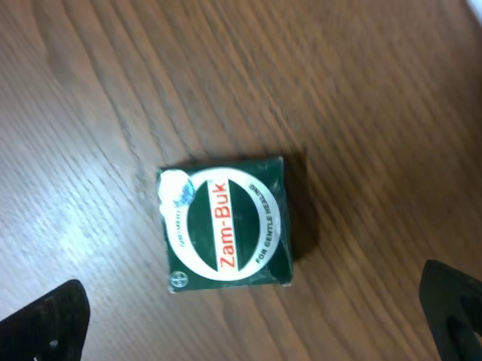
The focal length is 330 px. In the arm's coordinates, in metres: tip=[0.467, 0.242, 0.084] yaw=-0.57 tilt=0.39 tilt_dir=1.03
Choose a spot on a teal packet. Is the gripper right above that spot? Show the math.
Teal packet: pixel (222, 202)
Where the gripper would land: (244, 247)
Offset right in the picture ≈ -0.011 m
Offset up in the picture ≈ 0.020 m
Picture right, in the arm's axes = (cos(yaw), sin(yaw)) = (cos(-0.57), sin(-0.57)) = (0.842, -0.540)
Picture up, in the arm's axes = (-sin(yaw), cos(yaw)) = (0.540, 0.842)
Move = offset right · picture right + offset up · picture up = -0.011 · (0.842, -0.540) + 0.020 · (0.540, 0.842) = (0.002, 0.023) m
Target = tip + move = (0.467, 0.242) + (0.002, 0.023) = (0.469, 0.265) m
Length of the move = √(0.002² + 0.023²) = 0.023 m
Lined up (within 0.02 m)? 0.023 ≥ 0.02, so no
